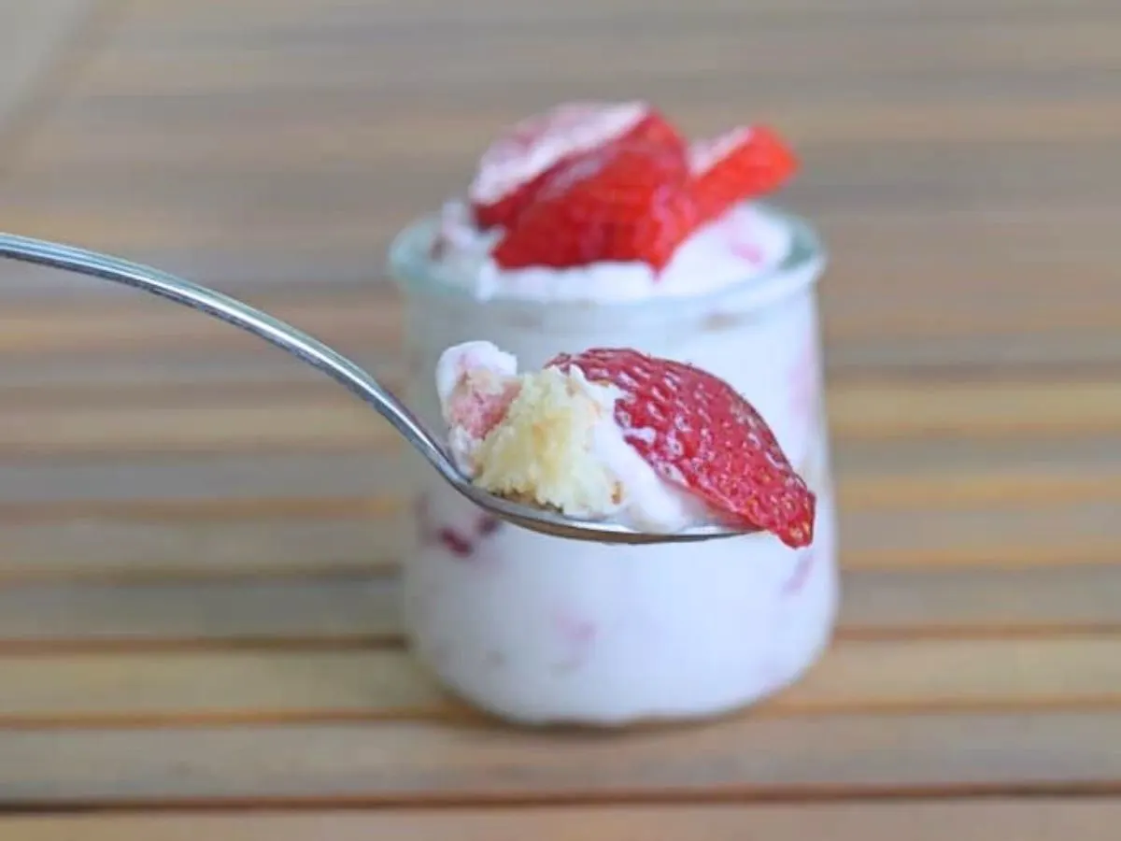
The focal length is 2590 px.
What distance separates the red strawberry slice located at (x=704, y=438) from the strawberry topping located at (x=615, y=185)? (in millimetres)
57
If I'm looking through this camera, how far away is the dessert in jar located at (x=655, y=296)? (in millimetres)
399
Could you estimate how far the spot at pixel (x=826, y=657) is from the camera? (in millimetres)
435
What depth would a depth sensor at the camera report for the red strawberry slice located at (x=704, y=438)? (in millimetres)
362
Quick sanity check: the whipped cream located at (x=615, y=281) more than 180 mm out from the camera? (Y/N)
Y
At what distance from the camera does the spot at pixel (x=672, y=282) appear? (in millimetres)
402
